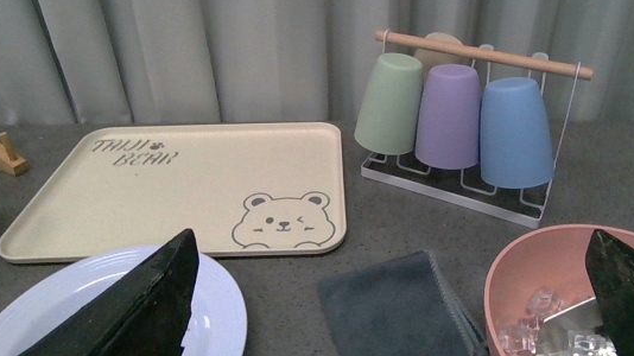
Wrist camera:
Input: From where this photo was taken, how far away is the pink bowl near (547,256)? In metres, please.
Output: It's roughly 0.402 metres from the lens.
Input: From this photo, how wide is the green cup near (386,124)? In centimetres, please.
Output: It measures about 6.9 centimetres.
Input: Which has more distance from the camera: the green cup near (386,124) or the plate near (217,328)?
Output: The green cup.
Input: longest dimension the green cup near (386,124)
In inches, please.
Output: I'd say 4.9 inches.
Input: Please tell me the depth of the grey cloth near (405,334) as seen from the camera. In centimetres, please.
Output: Approximately 41.3 centimetres.
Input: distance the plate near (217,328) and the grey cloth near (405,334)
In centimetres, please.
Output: About 16.1 centimetres apart.
